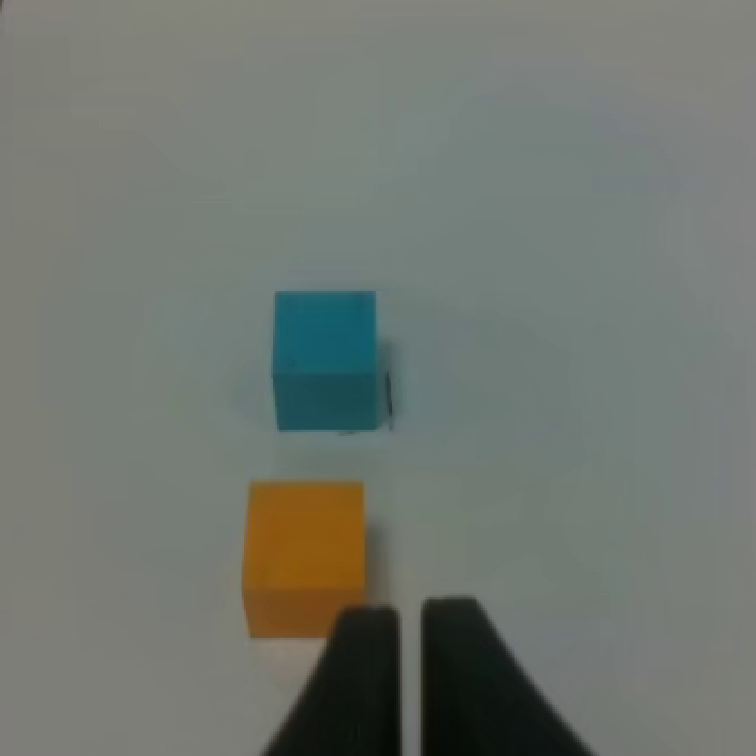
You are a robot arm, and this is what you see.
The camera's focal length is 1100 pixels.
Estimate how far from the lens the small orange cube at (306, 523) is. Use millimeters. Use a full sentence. The range from the camera to the small orange cube at (306, 523) is 373 millimeters.
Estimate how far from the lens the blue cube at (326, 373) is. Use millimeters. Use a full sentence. The range from the camera to the blue cube at (326, 373) is 414 millimeters.
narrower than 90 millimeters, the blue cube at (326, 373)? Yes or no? yes
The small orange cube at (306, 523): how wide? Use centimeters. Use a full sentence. Width-wise, the small orange cube at (306, 523) comes in at 4 centimeters.
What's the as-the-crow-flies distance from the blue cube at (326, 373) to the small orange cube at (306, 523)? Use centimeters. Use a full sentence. The distance separating the blue cube at (326, 373) and the small orange cube at (306, 523) is roughly 7 centimeters.
